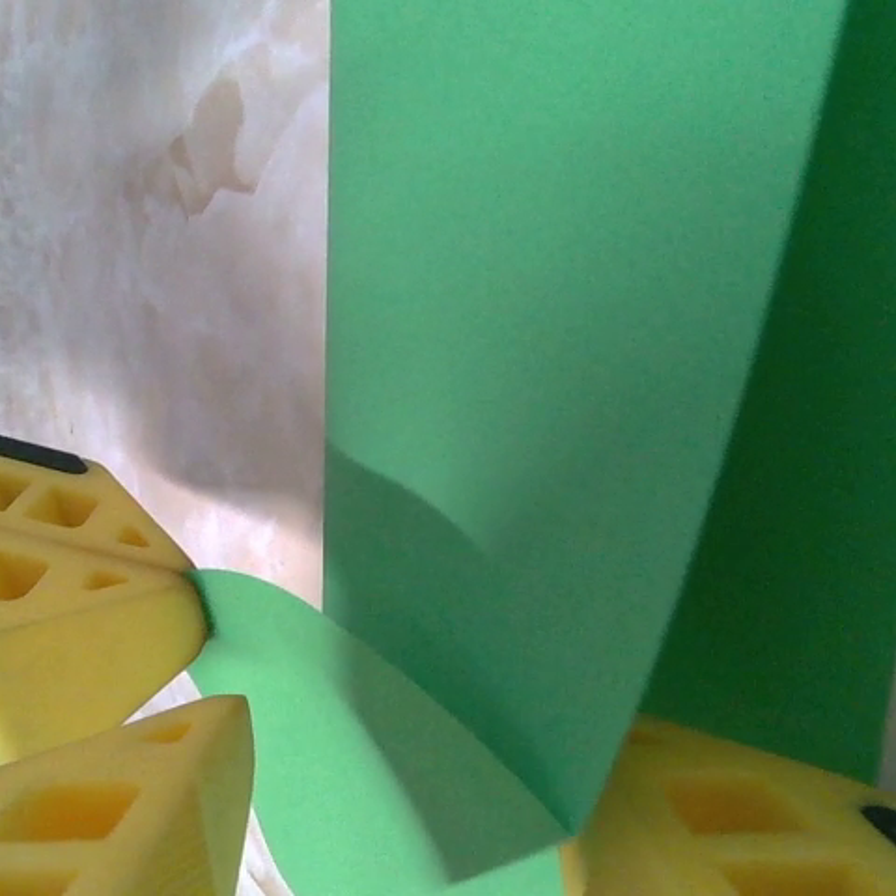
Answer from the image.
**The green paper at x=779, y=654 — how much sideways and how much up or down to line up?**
It needs 4.2 cm right and 1.7 cm up.

